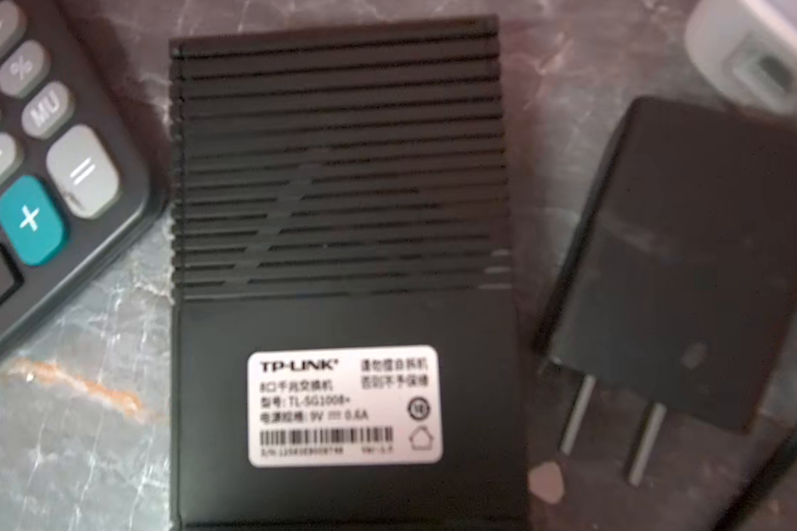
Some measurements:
Which way must the black adapter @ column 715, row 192 move to reach the smooth white label, left or right?
A: left
B: right
A
To get to the smooth white label, what vertical direction in the photo does the black adapter need to move in?
A: down
B: up
A
